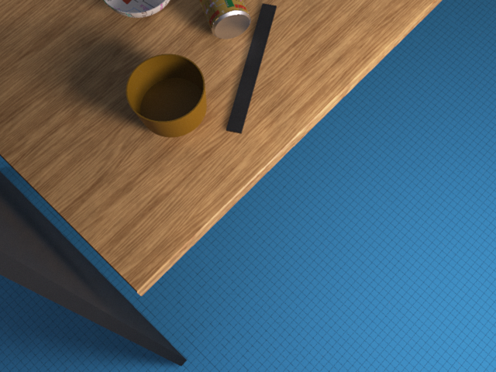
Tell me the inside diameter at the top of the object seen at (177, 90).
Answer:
12.6 cm
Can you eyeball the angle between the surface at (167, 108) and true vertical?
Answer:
90 deg
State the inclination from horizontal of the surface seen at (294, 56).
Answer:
0 deg
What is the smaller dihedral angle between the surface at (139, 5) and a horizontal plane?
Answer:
0 deg
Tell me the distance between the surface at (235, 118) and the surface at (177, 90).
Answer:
11.8 cm
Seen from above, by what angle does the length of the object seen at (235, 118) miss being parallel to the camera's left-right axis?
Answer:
76 deg
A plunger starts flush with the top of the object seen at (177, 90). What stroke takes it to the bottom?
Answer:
6.3 cm
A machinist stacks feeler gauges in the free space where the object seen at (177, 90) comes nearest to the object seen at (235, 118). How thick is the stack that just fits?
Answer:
4.3 cm
